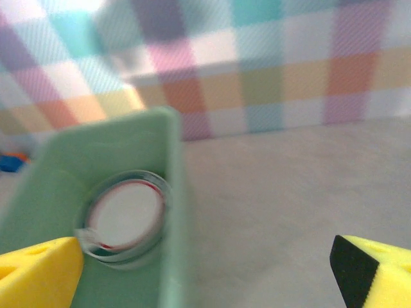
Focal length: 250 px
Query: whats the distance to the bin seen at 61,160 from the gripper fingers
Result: 43cm.
